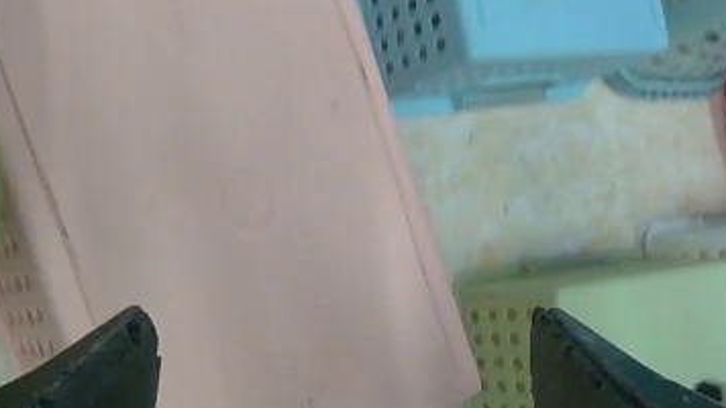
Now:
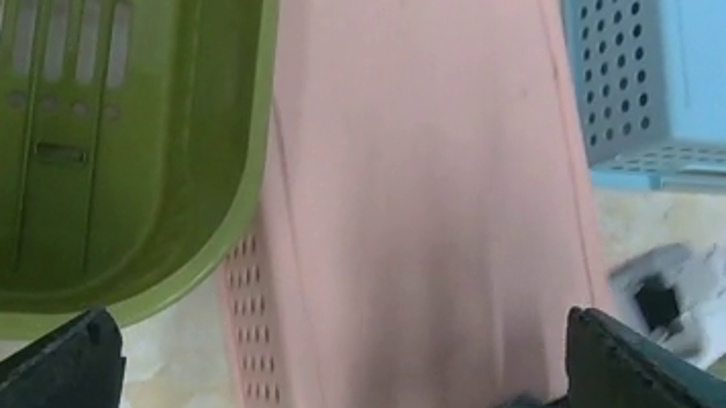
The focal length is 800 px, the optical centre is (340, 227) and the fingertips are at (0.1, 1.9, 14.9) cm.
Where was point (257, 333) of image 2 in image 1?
[41, 347]
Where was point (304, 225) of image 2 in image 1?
[84, 243]
